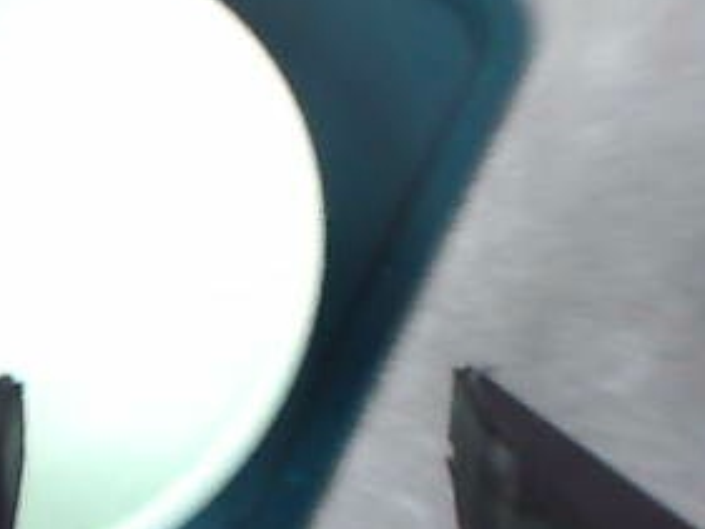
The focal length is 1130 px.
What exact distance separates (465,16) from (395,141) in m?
0.039

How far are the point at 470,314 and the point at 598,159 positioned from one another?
0.170ft

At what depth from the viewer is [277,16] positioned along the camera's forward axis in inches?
11.55

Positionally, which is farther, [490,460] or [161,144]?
[161,144]

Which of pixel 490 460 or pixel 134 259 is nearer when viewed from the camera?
pixel 490 460

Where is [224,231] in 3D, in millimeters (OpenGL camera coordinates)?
(-28, 7, -251)

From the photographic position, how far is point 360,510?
0.266 metres

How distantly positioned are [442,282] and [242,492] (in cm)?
6.9

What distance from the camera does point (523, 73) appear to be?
295 millimetres

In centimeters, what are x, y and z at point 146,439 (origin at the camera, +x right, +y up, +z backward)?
(-4.2, -3.6, -23.5)

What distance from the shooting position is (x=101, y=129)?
0.865 feet

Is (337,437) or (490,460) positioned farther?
(337,437)

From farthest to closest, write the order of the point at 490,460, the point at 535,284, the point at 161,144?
1. the point at 535,284
2. the point at 161,144
3. the point at 490,460

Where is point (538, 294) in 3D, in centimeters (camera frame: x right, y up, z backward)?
(4.4, -0.7, -28.1)

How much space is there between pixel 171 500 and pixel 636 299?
0.426 ft

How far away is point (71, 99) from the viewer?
10.23 inches

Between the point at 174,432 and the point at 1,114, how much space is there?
0.296 ft

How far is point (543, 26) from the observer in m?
0.299

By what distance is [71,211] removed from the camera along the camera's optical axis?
27.0 centimetres

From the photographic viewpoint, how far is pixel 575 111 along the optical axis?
0.961 ft

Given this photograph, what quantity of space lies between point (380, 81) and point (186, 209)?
63 mm

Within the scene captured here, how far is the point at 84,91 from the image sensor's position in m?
0.258

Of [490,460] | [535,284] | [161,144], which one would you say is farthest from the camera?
[535,284]
